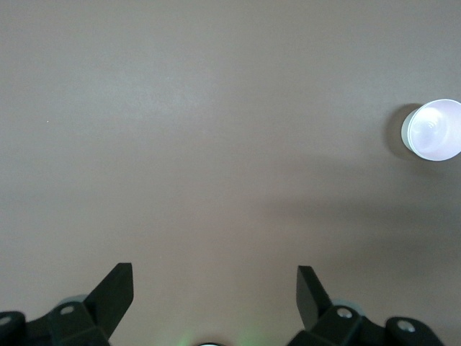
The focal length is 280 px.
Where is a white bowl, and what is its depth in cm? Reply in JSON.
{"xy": [431, 129], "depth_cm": 57.1}
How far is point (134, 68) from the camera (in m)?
0.587
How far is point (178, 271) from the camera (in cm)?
66.1
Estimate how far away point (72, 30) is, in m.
0.578
